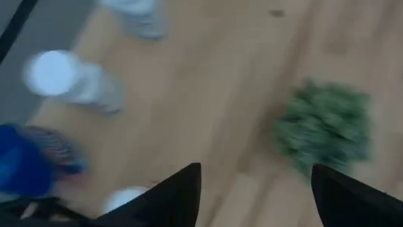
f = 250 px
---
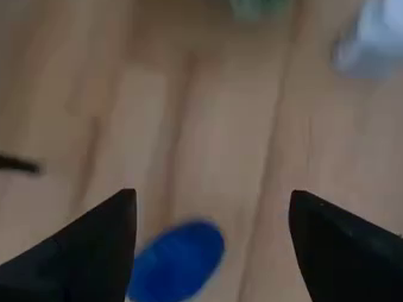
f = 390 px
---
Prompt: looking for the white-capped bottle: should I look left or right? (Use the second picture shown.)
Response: Right

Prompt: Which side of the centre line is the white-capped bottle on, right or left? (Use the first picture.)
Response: Left

